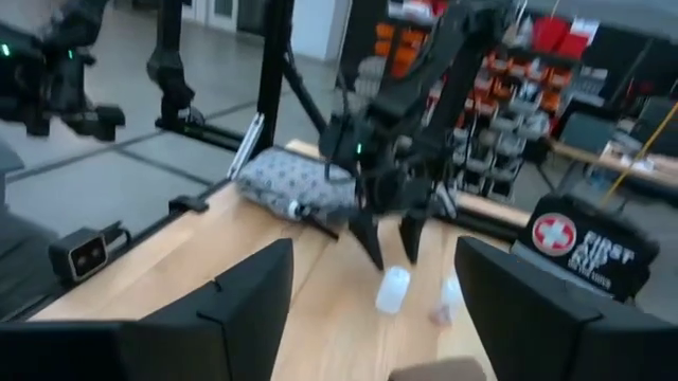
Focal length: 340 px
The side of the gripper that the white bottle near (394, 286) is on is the right.
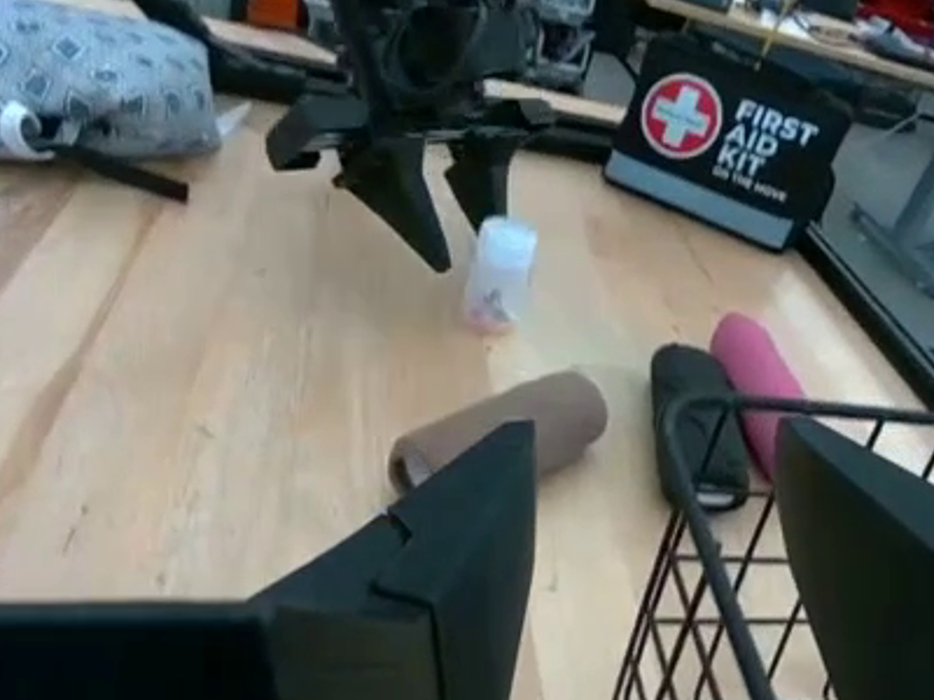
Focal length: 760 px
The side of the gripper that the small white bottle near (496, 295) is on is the left.
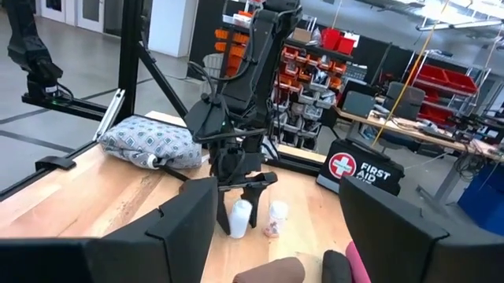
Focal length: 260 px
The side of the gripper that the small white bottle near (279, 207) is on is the right.
